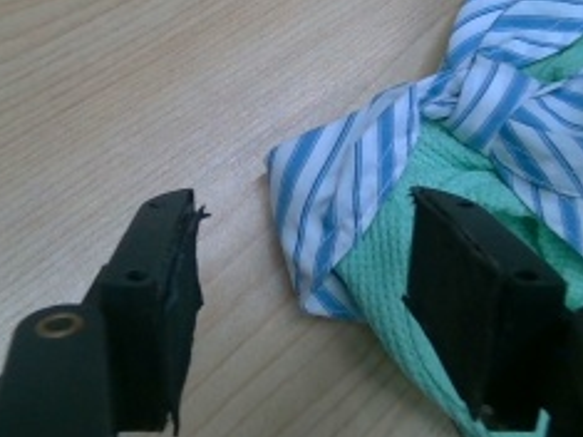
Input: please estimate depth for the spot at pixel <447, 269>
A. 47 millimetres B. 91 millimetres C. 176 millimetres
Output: B
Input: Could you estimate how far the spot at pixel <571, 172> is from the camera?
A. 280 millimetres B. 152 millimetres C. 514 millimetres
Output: B
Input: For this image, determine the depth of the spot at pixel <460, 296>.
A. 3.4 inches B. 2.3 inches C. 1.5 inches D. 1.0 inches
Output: A
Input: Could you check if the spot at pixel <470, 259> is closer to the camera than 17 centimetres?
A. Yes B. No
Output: A
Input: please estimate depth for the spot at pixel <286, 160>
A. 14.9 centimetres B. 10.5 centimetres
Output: A
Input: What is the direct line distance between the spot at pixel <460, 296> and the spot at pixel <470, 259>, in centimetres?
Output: 0.7 centimetres.
